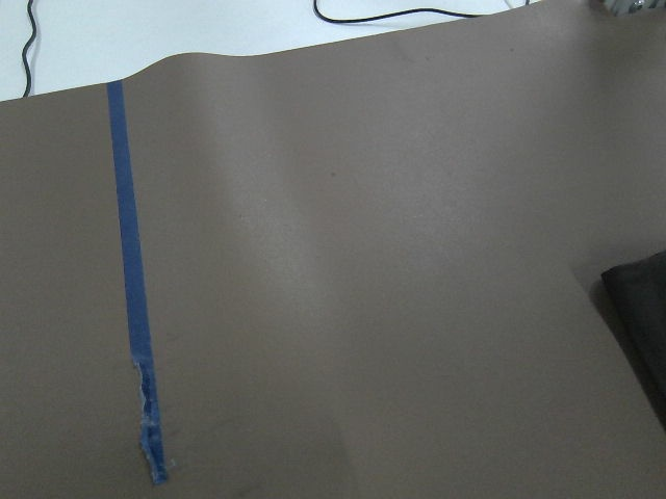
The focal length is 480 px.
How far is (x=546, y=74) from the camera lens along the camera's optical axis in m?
0.342

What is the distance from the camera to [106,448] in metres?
0.215

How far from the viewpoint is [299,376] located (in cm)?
23.3

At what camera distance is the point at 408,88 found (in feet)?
1.089

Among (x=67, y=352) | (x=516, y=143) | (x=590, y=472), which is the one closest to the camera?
(x=590, y=472)

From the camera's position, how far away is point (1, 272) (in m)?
0.256

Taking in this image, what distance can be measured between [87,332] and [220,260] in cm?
7.4

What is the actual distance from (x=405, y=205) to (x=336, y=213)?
4.1 centimetres

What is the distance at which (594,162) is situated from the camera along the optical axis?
30.3 cm

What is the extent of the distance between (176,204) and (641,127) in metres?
0.302

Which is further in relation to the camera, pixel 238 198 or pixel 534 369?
pixel 238 198

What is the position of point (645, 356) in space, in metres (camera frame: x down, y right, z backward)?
(0.051, 0.155, -0.239)

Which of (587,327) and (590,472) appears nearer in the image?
(590,472)

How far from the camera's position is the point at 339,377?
0.233 metres

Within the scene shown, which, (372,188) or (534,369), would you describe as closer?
(534,369)

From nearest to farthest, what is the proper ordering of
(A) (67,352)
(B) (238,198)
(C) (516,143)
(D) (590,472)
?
(D) (590,472) < (A) (67,352) < (B) (238,198) < (C) (516,143)

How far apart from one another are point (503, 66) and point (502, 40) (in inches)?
1.14

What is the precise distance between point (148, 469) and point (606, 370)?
0.720 ft

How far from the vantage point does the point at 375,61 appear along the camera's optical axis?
0.344 meters

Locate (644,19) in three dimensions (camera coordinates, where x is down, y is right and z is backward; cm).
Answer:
(-18.3, 24.4, -37.6)

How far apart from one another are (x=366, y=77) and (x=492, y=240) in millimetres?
147

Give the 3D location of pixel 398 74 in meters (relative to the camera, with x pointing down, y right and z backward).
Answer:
(-0.125, 0.045, -0.339)

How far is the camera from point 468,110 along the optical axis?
12.70 inches
